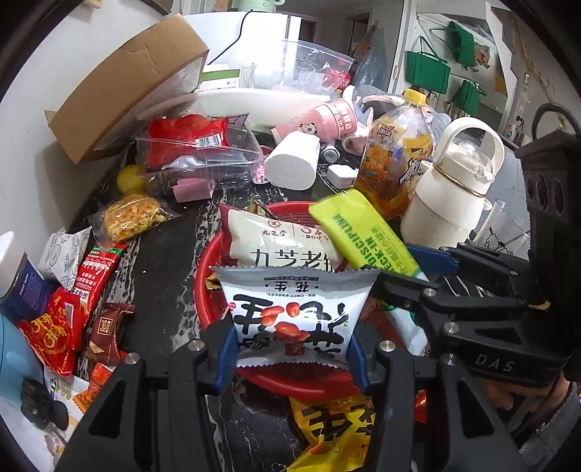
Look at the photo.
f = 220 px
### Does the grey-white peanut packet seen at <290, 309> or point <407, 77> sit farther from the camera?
Point <407, 77>.

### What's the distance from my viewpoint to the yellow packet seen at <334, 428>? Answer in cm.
9.9 cm.

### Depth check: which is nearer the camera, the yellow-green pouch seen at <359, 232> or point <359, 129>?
The yellow-green pouch seen at <359, 232>.

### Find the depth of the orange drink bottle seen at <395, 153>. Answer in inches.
9.3 in.

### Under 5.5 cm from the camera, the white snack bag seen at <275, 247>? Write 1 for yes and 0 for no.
0

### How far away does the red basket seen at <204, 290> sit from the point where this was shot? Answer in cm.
13.9 cm.

